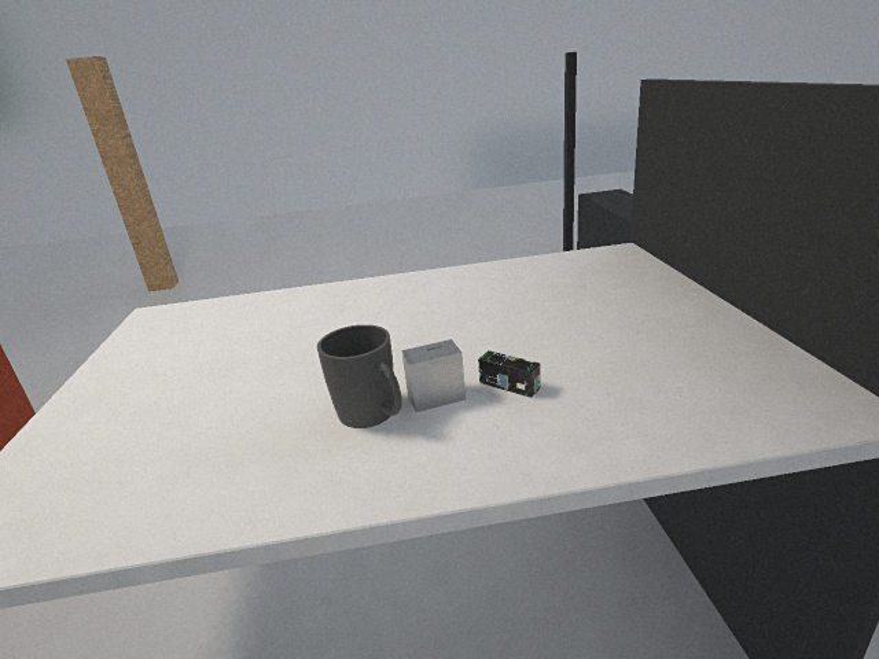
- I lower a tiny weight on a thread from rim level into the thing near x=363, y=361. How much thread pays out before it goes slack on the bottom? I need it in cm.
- About 11.2 cm
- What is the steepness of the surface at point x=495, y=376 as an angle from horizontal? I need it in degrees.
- About 90 degrees
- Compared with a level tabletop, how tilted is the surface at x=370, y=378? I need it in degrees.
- About 87 degrees
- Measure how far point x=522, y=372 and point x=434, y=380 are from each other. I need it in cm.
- About 12.4 cm
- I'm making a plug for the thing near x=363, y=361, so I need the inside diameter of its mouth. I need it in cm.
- About 8.9 cm
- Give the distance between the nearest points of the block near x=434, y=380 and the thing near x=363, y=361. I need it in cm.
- About 1.6 cm
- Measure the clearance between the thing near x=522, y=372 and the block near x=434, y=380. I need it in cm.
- About 3.4 cm
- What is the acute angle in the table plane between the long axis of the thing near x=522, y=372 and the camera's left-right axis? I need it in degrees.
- About 36 degrees
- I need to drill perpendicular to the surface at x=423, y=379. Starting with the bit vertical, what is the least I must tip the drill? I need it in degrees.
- About 90 degrees
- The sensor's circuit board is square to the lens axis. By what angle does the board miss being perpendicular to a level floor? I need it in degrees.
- About 26 degrees
